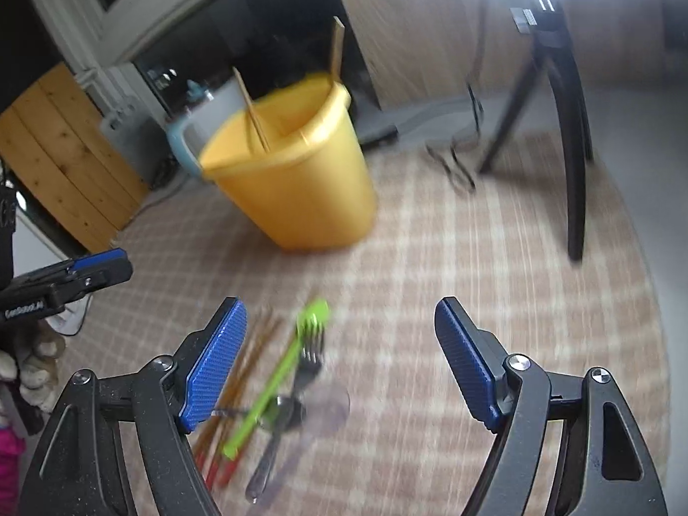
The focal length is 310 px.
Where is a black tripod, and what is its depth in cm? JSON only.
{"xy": [545, 22], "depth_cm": 14.1}
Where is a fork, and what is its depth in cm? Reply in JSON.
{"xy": [312, 349], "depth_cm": 25.2}
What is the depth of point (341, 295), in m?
0.284
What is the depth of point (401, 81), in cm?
44.3
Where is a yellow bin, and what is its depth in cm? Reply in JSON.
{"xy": [306, 191], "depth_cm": 25.4}
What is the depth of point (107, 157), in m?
0.575
